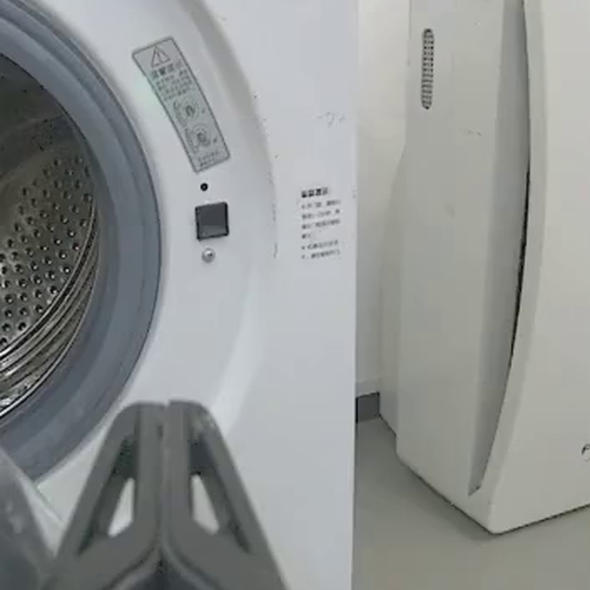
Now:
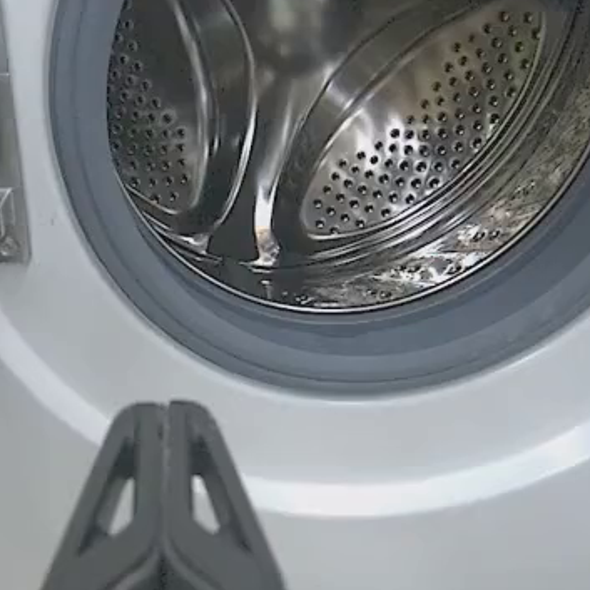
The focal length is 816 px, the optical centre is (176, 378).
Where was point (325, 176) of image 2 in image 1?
out of view
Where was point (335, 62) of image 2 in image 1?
out of view
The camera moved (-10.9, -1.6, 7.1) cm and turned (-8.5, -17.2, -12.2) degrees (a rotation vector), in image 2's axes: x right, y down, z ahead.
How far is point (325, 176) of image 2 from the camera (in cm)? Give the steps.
In image 1: out of view, so can't triangulate
Estimated depth ≈ 78.3 cm
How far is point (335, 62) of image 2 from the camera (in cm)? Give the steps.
In image 1: out of view, so can't triangulate
Estimated depth ≈ 73.6 cm
